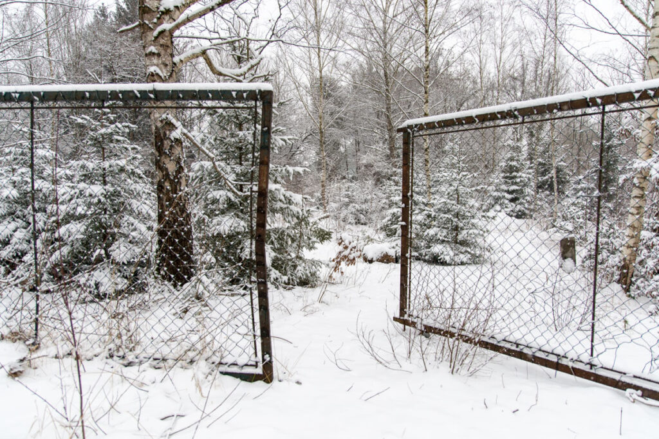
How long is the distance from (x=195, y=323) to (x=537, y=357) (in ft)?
9.14

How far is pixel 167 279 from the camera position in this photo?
11.9ft

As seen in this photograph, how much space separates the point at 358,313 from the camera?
368 cm

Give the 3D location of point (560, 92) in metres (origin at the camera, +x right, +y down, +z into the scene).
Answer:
(10.84, -5.97, 15.73)

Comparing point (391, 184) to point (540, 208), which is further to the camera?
point (540, 208)

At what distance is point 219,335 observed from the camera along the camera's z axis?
111 inches

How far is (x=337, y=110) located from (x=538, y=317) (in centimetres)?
1105

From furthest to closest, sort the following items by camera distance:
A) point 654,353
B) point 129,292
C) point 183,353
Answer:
point 129,292 > point 654,353 > point 183,353

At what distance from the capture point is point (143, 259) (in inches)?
144

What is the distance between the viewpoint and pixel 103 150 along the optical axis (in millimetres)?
3871

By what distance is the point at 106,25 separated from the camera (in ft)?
50.8

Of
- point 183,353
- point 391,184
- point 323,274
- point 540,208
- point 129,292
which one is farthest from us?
point 540,208

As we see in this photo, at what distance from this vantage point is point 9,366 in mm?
2244

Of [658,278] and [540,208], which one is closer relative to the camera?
[658,278]

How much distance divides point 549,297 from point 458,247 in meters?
2.35

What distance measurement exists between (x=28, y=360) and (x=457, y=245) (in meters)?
6.10

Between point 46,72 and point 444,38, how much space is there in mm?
14692

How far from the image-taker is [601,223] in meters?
5.86

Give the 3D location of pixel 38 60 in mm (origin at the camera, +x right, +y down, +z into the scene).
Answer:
(-10965, -6023, 12664)

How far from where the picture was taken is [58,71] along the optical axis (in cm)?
1325

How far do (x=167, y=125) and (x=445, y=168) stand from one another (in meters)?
4.97

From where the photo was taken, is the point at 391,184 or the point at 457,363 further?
the point at 391,184

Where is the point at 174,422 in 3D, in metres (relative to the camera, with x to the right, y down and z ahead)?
(-0.87, 1.14, 1.89)
